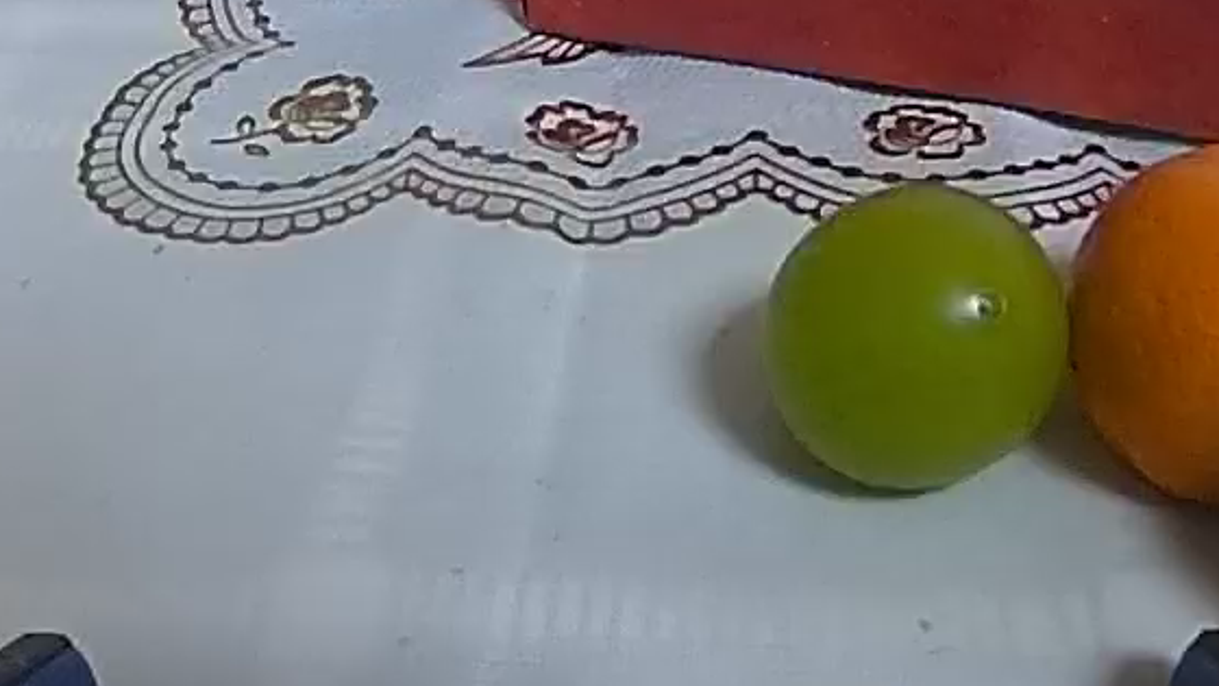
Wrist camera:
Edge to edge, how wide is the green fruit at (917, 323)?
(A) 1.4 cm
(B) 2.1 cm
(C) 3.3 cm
(C) 3.3 cm
